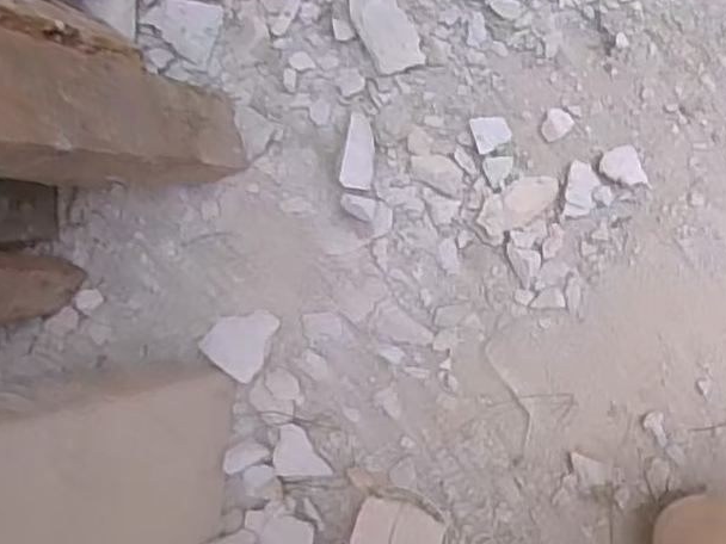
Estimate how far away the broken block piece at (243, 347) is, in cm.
70.4
